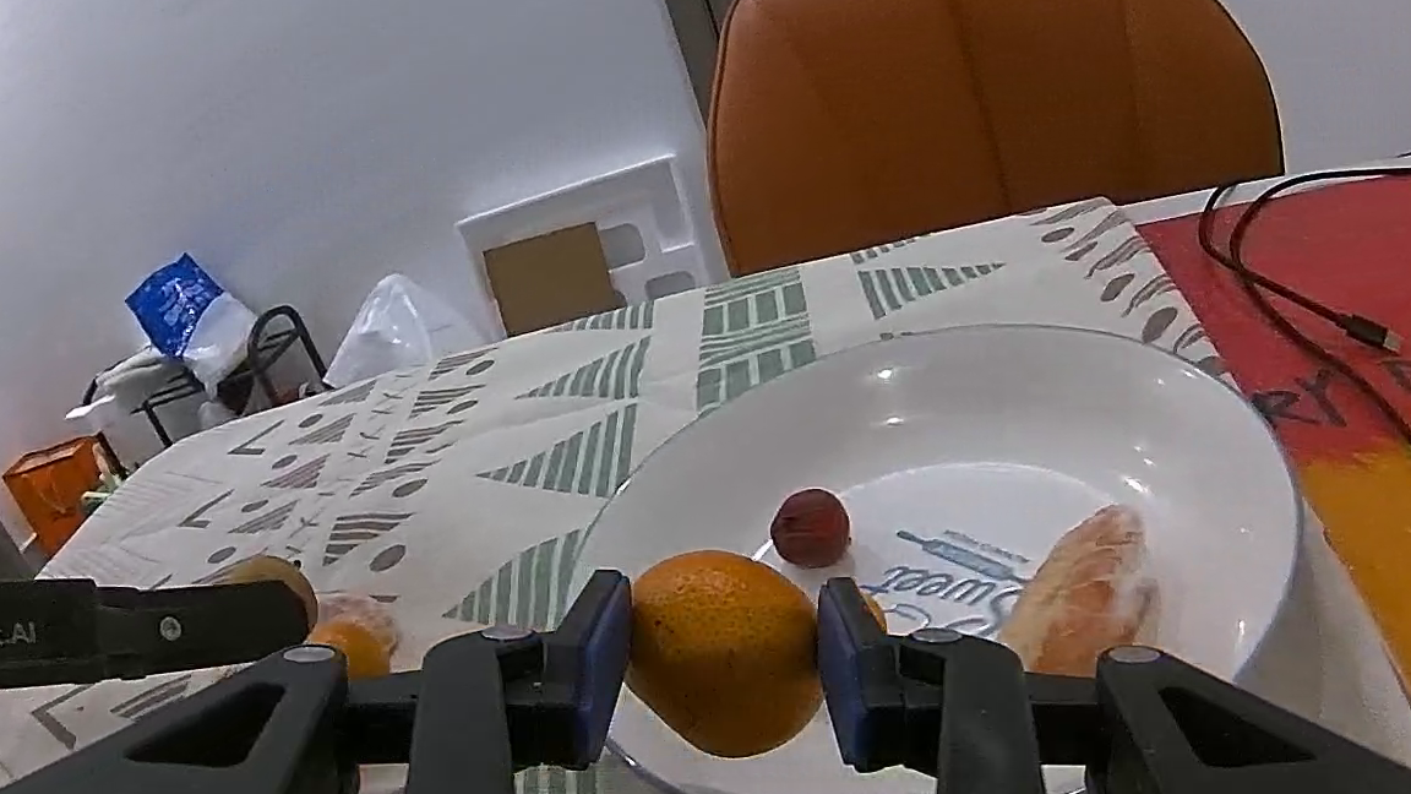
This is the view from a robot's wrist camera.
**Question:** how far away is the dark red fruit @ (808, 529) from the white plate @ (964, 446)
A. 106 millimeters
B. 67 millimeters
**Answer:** B. 67 millimeters

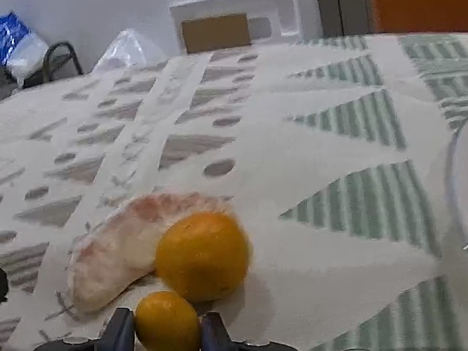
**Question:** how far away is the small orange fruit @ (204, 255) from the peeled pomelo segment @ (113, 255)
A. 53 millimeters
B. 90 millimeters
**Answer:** A. 53 millimeters

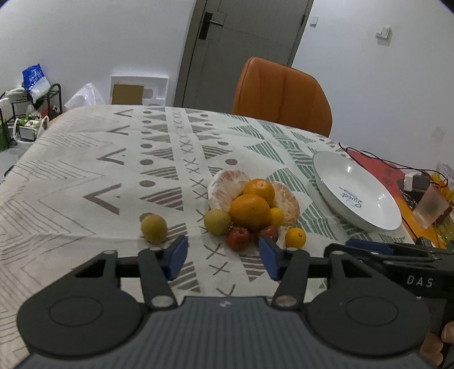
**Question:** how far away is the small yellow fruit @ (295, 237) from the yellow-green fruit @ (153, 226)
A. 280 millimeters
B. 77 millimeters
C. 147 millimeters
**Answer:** C. 147 millimeters

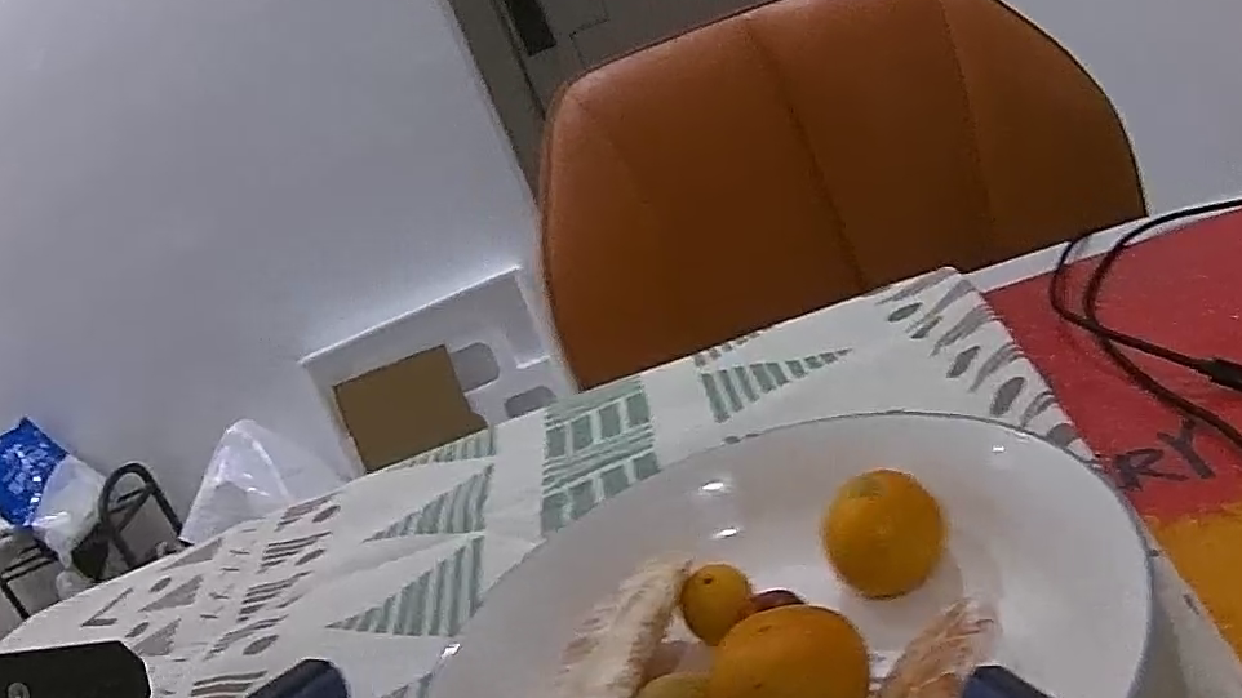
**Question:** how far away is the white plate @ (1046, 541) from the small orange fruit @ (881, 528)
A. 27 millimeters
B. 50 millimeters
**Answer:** B. 50 millimeters

